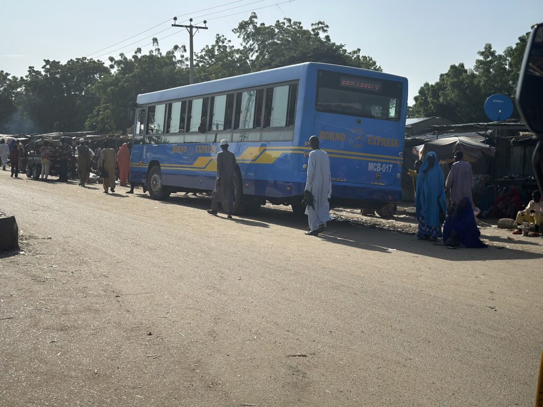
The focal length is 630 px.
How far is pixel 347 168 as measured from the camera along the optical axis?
13.2m

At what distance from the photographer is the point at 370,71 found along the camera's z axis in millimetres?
13125

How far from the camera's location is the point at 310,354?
4.39 metres

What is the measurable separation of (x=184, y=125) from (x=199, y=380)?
14.3 metres

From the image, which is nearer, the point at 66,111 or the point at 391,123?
the point at 391,123

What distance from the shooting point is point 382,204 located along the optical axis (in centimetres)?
1414

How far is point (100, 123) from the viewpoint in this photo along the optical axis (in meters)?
54.7

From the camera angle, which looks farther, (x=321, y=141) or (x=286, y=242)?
(x=321, y=141)

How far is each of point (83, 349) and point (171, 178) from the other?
46.3 feet

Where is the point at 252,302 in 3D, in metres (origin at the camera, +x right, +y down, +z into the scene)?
(-0.18, 0.94, 5.89)

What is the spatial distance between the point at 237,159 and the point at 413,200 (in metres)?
9.95

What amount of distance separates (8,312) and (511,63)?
3733 centimetres

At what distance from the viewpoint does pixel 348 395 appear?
3674mm

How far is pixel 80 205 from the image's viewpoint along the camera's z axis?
1508 cm

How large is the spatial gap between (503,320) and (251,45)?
5953cm

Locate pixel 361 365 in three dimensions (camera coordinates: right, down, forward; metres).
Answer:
(0.60, 1.09, 4.19)

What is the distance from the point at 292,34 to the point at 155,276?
54850 millimetres

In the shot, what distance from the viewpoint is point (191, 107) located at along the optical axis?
56.5ft

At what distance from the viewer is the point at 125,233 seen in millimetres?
10367

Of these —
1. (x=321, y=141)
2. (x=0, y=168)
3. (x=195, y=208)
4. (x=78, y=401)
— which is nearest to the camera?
(x=78, y=401)

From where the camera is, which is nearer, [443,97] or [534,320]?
[534,320]

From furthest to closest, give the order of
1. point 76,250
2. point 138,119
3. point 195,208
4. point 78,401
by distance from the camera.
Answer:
point 138,119 → point 195,208 → point 76,250 → point 78,401

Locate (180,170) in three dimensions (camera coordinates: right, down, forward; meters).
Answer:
(-2.59, -0.92, 17.72)
